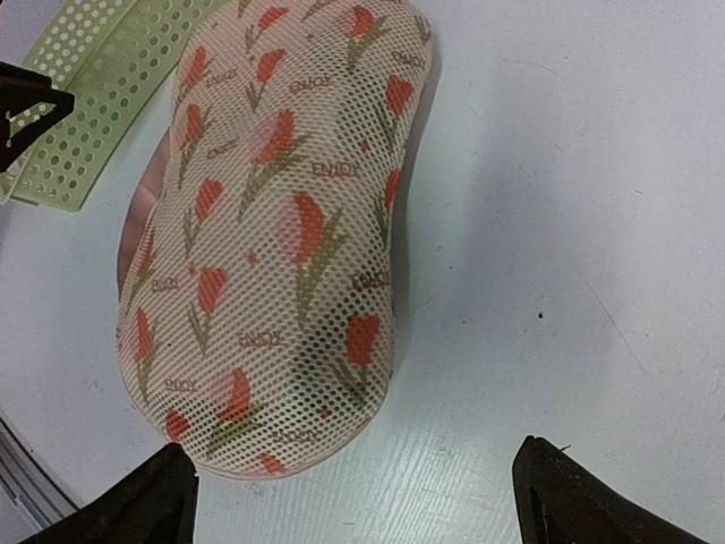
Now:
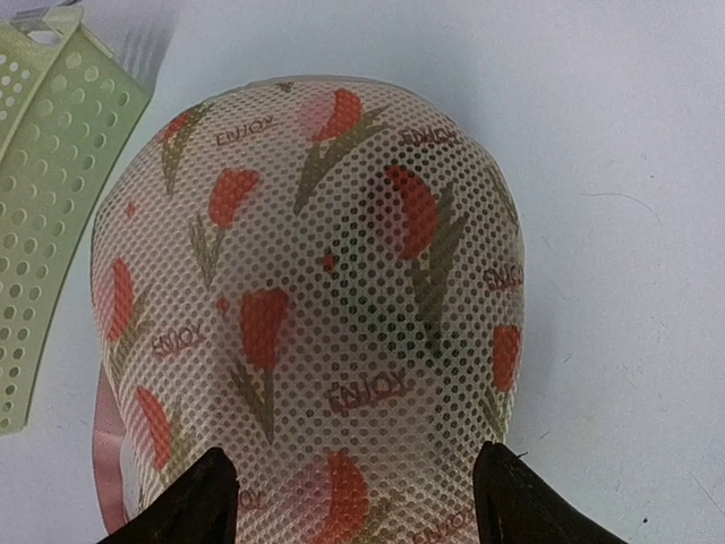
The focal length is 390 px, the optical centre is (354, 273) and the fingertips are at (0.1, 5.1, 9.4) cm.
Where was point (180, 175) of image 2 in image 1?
[247, 10]
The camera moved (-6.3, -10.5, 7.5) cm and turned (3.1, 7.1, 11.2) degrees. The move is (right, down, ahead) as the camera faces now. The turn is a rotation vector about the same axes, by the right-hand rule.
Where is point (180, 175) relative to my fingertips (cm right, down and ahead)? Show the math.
In image 1: (247, 10)
Lens distortion: too large to triangulate
Depth by eye ≈ 12.7 cm
Right of the camera ≈ -6.2 cm
Down from the camera ≈ -3.5 cm
From the fingertips = (right, down, depth) − fingertips = (-6.2, -3.5, 12.7) − (0.1, 5.1, 9.4) = (-6.3, -8.6, 3.3) cm
Is that point where the fingertips would close? no
